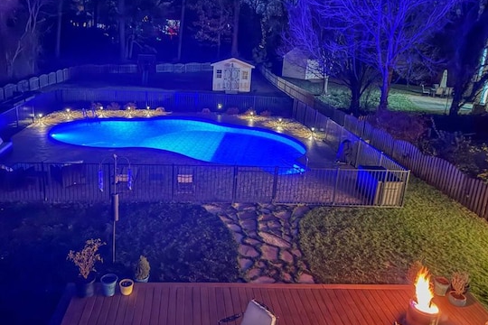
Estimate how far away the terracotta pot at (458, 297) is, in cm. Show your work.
Edge pixels: (447, 298), (466, 298)
True size ≈ 34.8 cm
Apparent size = 466 − 447 = 19 px
Focal length ≈ 400 px
Depth = focal length × true size / apparent size = 400 × 34.8 / 19 = 732.6 cm
